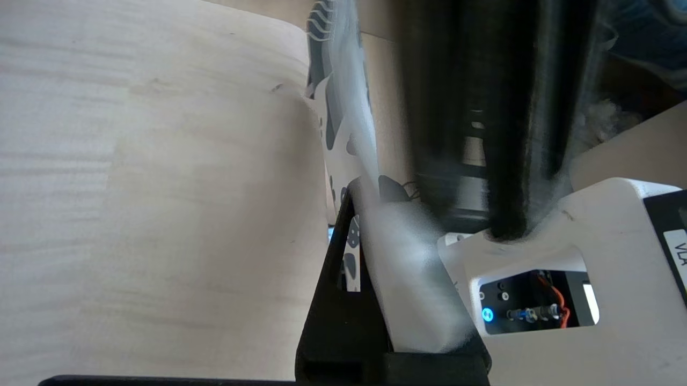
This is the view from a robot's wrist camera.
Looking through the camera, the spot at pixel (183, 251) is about 0.184 meters away.
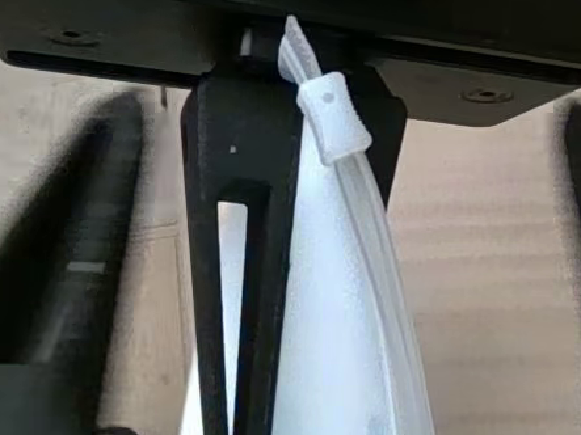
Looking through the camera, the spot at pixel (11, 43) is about 0.156 meters away.
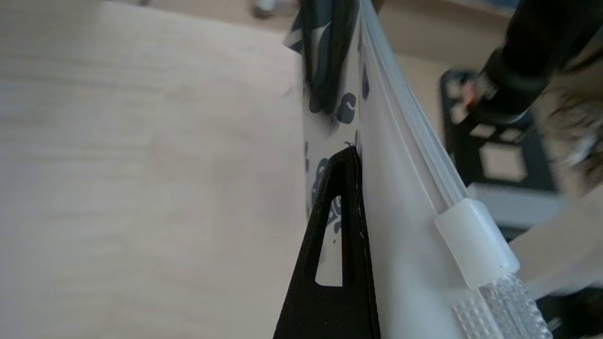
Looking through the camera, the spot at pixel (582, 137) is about 1.464 meters away.
